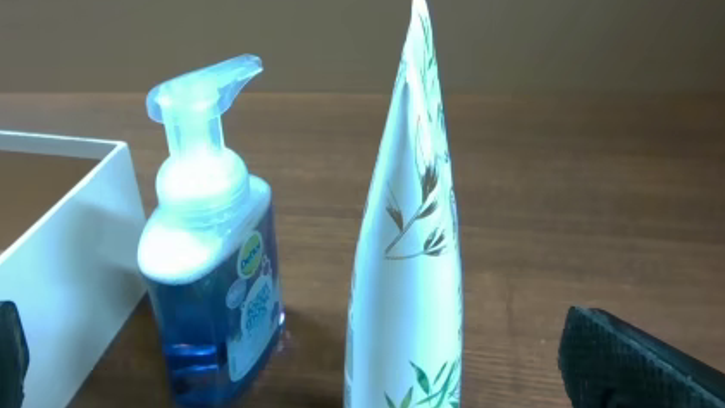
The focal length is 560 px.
To be in line with the bottle located at [207, 257], the fingertips should slide 4.4 centimetres left.
Measured along the approach axis, the fingertips are short of the bottle located at [207, 257] by 12.5 centimetres.
